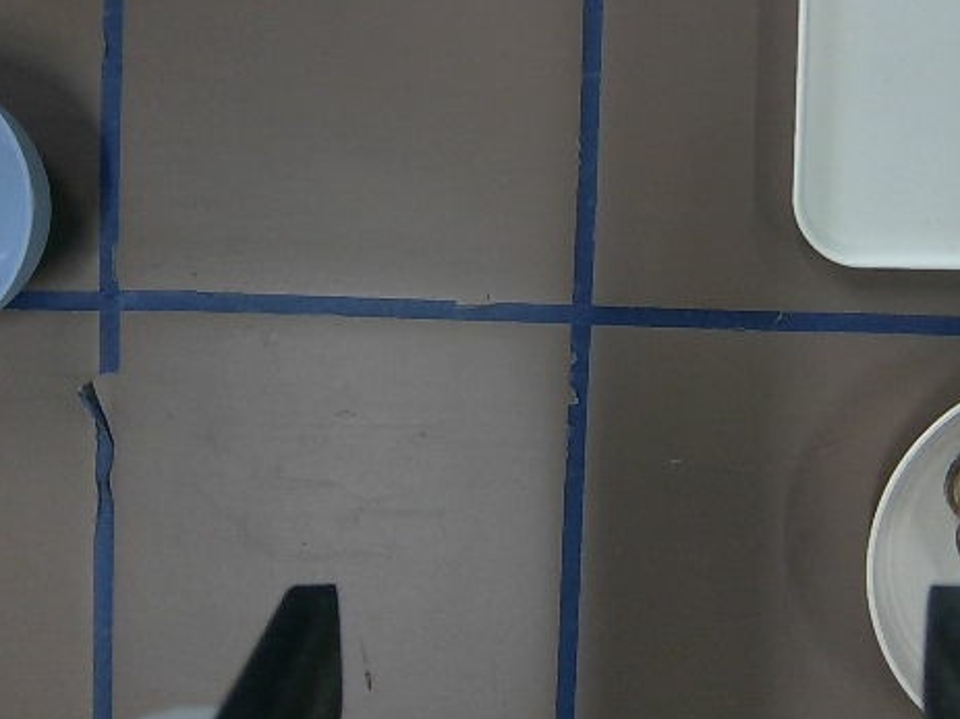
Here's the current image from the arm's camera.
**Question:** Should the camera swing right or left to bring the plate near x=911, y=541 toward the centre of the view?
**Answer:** right

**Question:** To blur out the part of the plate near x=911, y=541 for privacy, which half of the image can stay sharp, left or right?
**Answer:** left

